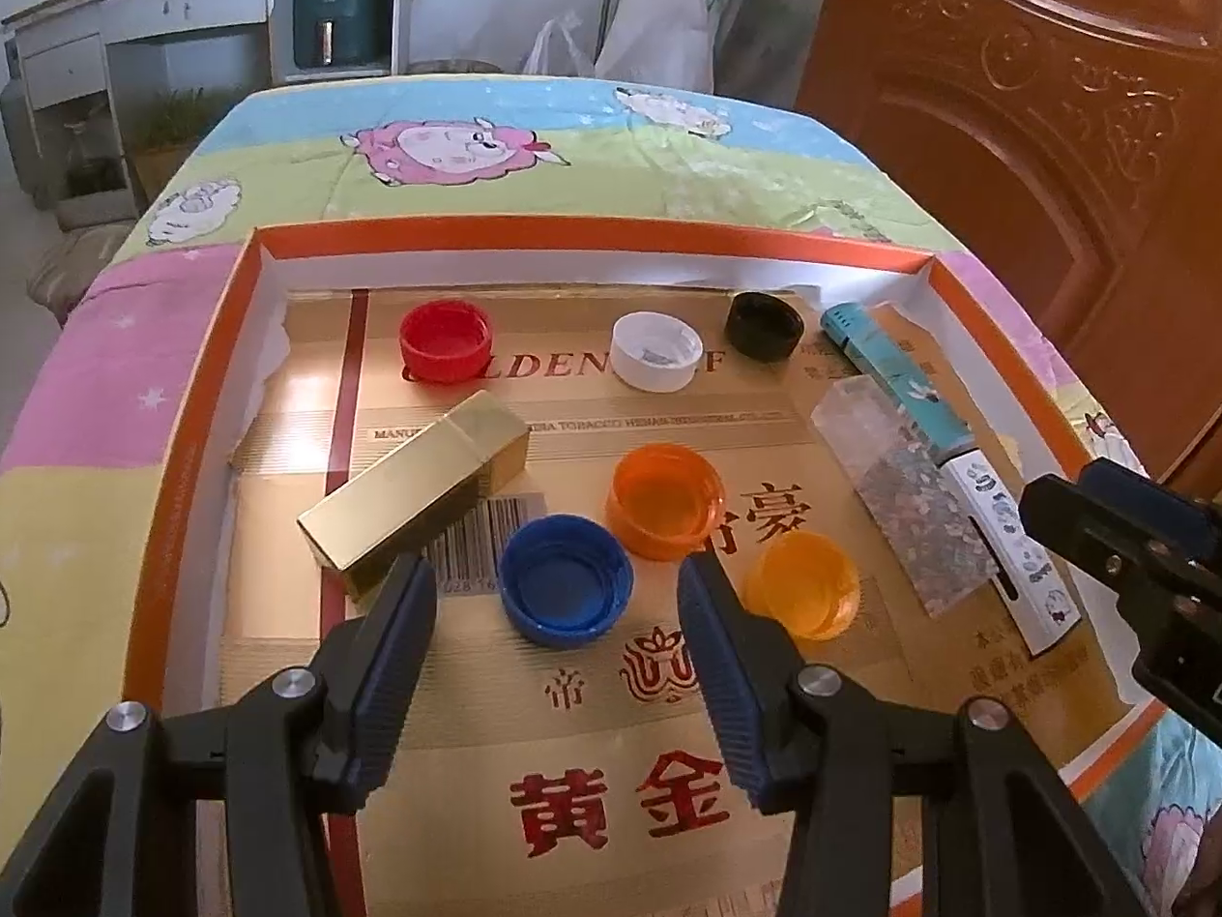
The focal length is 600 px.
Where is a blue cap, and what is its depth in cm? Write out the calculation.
Position in the image: (564, 573)
Edge pixels: (499, 581), (631, 581)
Span in the image = 631 - 499 = 132 px
Actual span: about 3.0 cm
Depth = focal length * actual span / span in the image = 600 * 3.0 / 132 = 13.6 cm
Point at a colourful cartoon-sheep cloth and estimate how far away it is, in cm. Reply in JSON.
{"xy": [601, 166], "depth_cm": 32.3}
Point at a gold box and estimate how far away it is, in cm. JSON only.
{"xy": [423, 486], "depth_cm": 13.5}
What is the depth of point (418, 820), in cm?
10.1
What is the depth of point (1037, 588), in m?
0.142
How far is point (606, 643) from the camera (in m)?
0.134
